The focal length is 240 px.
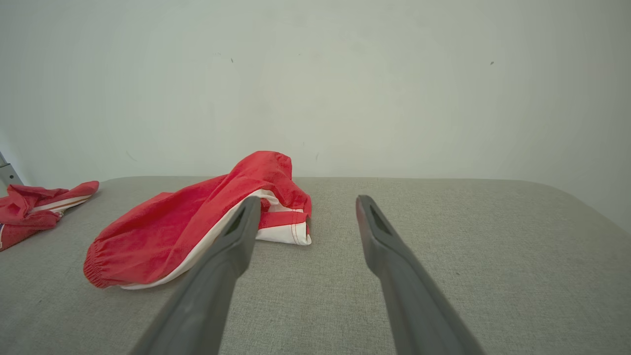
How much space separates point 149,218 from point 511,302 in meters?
0.382

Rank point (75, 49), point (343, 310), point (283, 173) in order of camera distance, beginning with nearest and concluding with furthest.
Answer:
point (343, 310) → point (283, 173) → point (75, 49)

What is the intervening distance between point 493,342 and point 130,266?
333mm

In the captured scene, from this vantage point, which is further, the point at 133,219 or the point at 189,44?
the point at 189,44

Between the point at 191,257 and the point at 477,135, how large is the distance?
0.595 metres

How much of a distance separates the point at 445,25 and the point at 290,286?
541mm

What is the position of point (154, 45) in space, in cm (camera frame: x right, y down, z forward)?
(-38.2, -31.3, 56.5)

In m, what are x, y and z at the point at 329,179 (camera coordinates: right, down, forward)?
(0.029, 0.007, 0.468)

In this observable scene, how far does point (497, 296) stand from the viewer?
0.218 m

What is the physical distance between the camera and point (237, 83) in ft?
1.872

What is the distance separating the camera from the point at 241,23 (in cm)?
51.9

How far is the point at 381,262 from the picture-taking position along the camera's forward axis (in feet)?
0.249

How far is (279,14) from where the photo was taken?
50.1 cm

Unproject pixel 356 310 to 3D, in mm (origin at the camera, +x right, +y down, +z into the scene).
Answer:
(38, 121, 217)

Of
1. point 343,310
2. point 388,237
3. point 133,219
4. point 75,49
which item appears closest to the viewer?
point 388,237

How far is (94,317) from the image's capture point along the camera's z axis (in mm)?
229

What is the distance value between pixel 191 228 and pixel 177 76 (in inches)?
19.20

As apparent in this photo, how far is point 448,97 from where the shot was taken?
0.514m

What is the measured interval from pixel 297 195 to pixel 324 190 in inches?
3.70

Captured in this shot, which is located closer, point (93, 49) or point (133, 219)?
point (133, 219)

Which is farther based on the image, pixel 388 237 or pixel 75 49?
pixel 75 49

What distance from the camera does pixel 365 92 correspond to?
1.760 ft

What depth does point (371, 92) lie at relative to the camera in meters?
0.534
